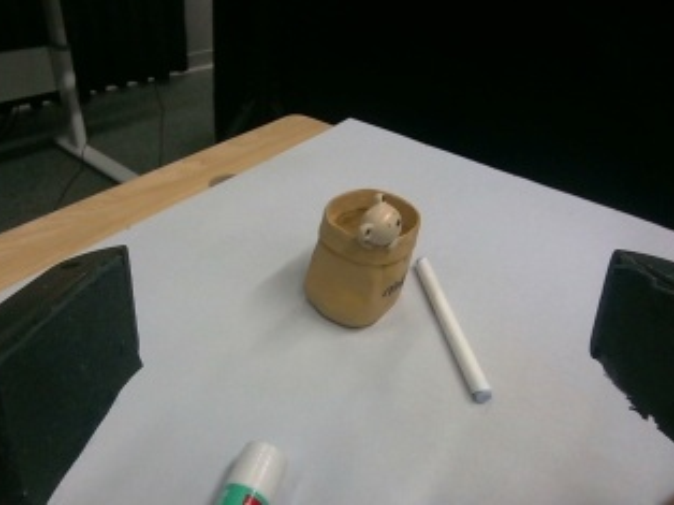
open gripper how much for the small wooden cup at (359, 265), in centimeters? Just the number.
6.9
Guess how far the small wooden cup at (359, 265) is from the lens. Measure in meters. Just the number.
0.322
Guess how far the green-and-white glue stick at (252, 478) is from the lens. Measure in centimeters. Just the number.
22.8
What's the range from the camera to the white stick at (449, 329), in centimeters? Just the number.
35.1
